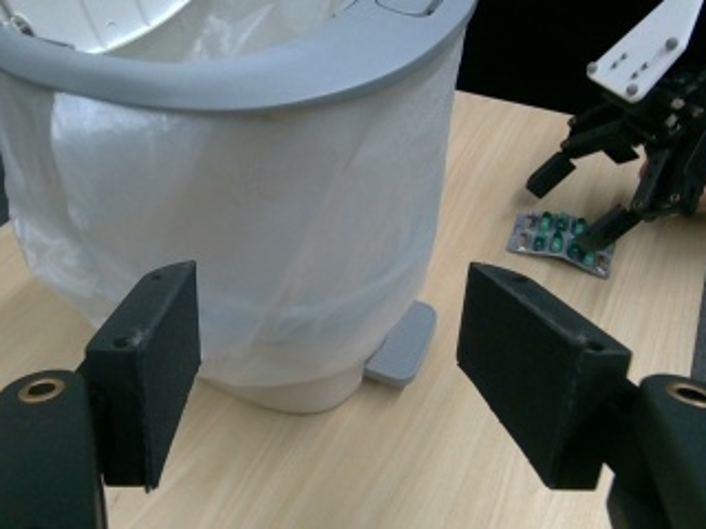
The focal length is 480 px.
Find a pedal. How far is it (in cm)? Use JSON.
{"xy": [400, 344], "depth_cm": 32.7}
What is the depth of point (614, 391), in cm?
7.0
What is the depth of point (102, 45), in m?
0.236
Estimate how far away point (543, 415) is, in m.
0.077
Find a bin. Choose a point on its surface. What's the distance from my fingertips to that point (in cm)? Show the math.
Where the fingertips would meet: pixel (332, 292), depth ≈ 11.2 cm
Bin: pixel (263, 199), depth ≈ 17.6 cm
Ahead = object depth - fingertip depth = 17.6 - 11.2 = 6.4 cm
Right of the fingertips ≈ -1.9 cm
Down from the fingertips ≈ -3.0 cm
Total distance = √(ahead² + right² + down²) = √(6.4² + (-1.9)² + (-3.0)²) = 7.3 cm
